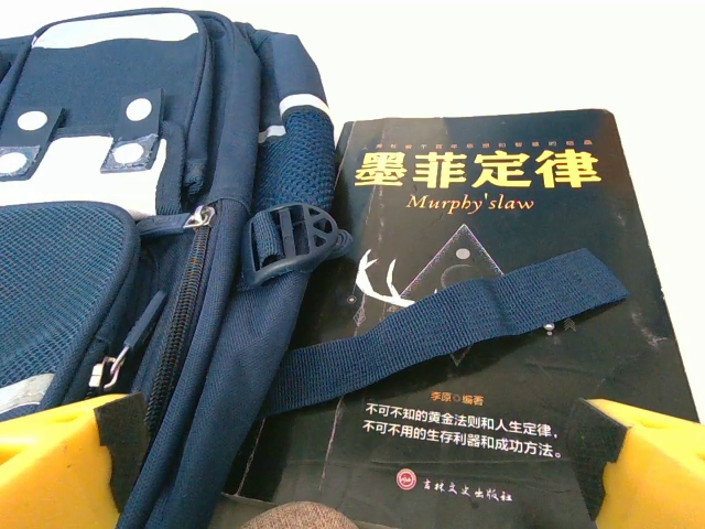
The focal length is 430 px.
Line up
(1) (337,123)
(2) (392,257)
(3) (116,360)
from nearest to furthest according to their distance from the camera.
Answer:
1. (3) (116,360)
2. (2) (392,257)
3. (1) (337,123)

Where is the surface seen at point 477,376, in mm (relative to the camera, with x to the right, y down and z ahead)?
(45, 40, 152)

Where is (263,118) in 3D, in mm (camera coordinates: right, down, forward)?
(-47, -80, 238)

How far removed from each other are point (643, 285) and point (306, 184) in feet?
0.467

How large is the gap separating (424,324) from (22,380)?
12.7 cm

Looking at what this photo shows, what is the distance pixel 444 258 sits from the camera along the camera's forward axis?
0.611ft

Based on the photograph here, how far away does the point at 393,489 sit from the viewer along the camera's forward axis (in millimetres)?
133

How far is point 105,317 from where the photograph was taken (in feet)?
0.463

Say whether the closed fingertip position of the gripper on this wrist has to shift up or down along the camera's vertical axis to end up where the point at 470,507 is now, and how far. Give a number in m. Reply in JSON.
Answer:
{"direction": "down", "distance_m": 0.039}

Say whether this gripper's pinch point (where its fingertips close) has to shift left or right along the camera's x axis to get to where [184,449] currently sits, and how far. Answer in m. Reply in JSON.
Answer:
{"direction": "left", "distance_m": 0.049}

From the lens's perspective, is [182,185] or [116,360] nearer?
[116,360]

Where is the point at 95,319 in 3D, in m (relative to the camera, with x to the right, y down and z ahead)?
(-0.082, 0.018, 0.139)

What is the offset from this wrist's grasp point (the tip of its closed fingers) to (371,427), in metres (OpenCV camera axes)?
(0.006, 0.022, 0.052)

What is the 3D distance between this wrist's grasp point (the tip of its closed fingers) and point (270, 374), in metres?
0.058

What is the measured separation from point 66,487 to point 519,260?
16.5 cm

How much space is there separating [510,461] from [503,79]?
0.252m

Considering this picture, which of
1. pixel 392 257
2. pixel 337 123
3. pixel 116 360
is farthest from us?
pixel 337 123

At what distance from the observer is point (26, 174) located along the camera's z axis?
0.691 ft

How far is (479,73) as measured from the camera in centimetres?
30.3

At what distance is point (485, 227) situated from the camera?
194 millimetres

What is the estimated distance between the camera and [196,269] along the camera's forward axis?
6.45 inches

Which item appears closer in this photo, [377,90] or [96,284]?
[96,284]

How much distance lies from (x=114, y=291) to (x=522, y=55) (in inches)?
12.13

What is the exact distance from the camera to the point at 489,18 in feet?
1.177

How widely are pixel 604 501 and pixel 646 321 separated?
9.6 cm

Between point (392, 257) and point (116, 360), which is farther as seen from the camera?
point (392, 257)

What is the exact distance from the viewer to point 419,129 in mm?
248
